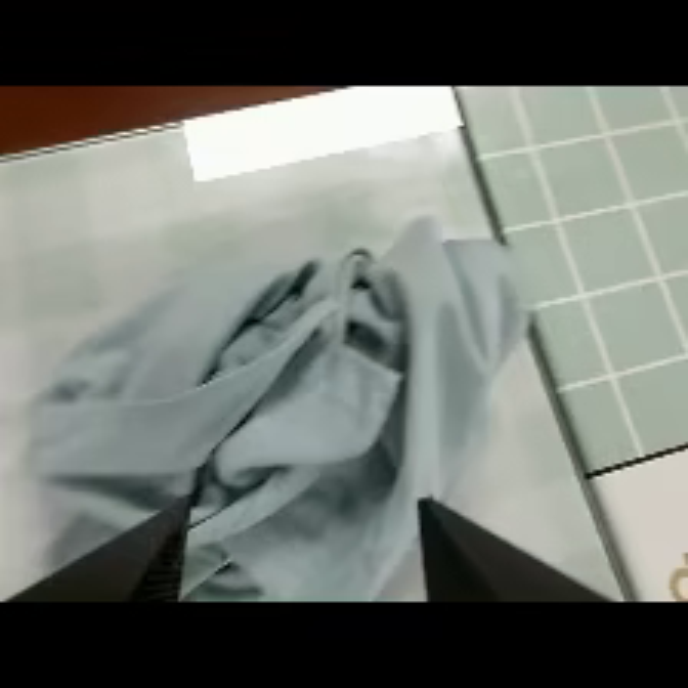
Prompt: How long would a straight line from the spot at x=618, y=474 to the spot at x=176, y=204 be?
a) 0.289 m
b) 1.313 m
c) 0.136 m
d) 0.616 m
Response: a

Prompt: Need depth of the spot at x=207, y=434 from the camera.
a) 0.682 m
b) 0.358 m
Response: b

Prompt: What distance is the spot at x=35, y=170 from the camera at?
a) 0.284 m
b) 0.400 m
Response: b

